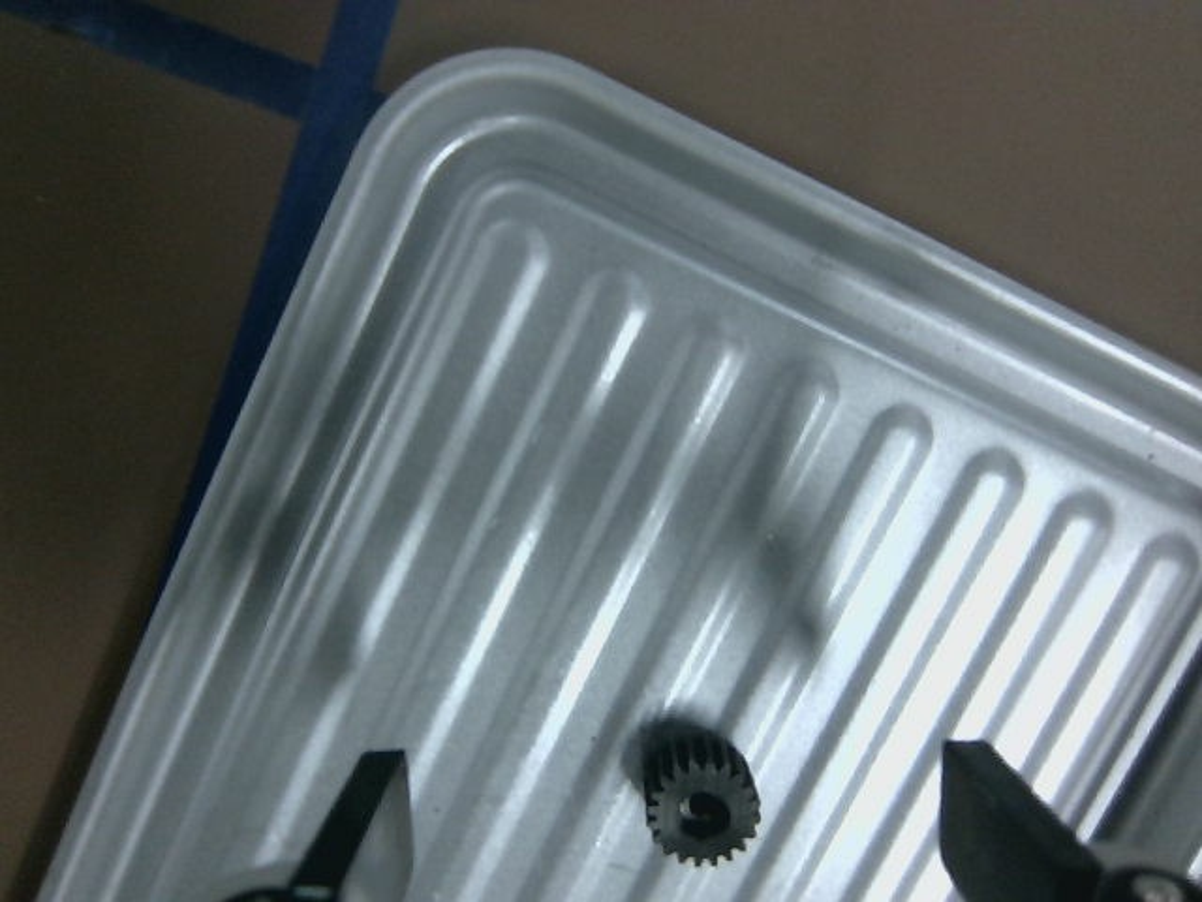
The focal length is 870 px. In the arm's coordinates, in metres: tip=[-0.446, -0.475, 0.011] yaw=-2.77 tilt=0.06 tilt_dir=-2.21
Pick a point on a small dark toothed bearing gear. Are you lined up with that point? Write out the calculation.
Small dark toothed bearing gear: at (699, 788)
Where the gripper would land: (664, 747)
Offset right in the image ≈ 0.006 m
Offset up in the image ≈ -0.006 m
Image right, in the arm's axes = (cos(yaw), sin(yaw)) = (cos(-2.77), sin(-2.77)) = (-0.932, -0.363)
Image up, in the arm's axes = (-sin(yaw), cos(yaw)) = (0.363, -0.932)
Move = offset right · image right + offset up · image up = 0.006 · (-0.932, -0.363) + (-0.006) · (0.363, -0.932) = (-0.008, 0.003) m
Target = tip + move = (-0.446, -0.475) + (-0.008, 0.003) = (-0.454, -0.472) m
Distance to move = √((-0.008)² + 0.003²) = 0.009 m
Lined up (within 0.02 m)? 0.009 < 0.02, so yes
